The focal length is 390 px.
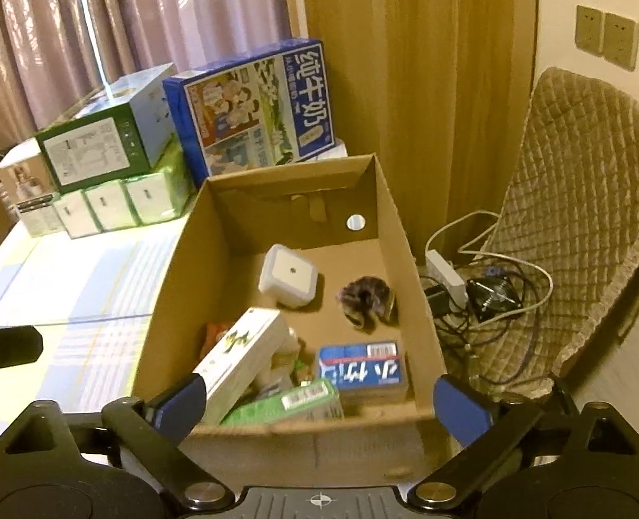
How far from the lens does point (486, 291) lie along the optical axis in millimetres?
838

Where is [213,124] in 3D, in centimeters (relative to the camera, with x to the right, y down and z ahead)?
(-17.0, -21.8, 59.2)

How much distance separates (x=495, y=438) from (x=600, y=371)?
82.1 cm

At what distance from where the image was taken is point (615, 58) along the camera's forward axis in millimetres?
469

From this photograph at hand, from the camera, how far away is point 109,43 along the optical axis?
1254 millimetres

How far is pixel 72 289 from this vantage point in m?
0.550

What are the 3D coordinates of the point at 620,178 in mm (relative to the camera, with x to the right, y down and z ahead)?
(472, -136, 477)

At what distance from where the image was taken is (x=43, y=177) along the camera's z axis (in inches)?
23.80

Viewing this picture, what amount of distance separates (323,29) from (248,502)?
789 millimetres

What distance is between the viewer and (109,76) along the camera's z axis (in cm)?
134.0

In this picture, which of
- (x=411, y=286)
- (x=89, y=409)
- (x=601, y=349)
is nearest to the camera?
(x=411, y=286)

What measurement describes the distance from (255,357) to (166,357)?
7.7 cm

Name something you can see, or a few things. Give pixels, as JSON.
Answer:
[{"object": "carton", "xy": [394, 258]}]

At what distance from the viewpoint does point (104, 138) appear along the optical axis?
0.548 m

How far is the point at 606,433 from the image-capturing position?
0.218 ft

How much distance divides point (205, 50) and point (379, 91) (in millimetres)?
940

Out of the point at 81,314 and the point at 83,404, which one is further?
the point at 81,314
